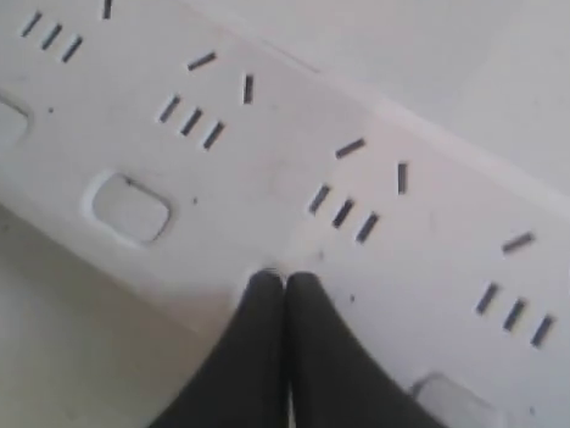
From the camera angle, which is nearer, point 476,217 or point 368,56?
point 476,217

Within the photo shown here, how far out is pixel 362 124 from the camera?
0.129 meters

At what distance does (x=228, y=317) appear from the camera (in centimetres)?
12.2

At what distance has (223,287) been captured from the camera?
0.123 meters

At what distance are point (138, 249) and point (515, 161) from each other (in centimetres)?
9.7

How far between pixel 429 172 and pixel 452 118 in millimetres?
39

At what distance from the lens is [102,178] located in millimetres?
129

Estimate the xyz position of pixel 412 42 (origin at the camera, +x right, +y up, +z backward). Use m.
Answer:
(0.035, 0.047, -0.163)

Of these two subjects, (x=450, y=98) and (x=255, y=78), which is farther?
(x=450, y=98)

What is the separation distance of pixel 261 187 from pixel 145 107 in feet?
0.104

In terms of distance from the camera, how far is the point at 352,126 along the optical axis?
12.9cm

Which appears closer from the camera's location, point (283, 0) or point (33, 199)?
point (33, 199)

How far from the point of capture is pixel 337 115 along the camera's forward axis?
129mm

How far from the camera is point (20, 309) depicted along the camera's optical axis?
6.09 inches

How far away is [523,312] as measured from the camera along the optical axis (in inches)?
4.72

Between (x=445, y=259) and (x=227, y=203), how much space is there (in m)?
0.046

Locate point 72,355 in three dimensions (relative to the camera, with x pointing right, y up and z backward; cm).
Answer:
(-5.3, -3.5, -15.2)

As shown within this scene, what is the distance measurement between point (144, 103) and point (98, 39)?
1.9cm

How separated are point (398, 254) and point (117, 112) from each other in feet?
0.223

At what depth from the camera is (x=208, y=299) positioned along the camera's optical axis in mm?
123

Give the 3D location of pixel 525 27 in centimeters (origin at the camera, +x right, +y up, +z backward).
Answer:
(6.5, 5.0, -16.2)
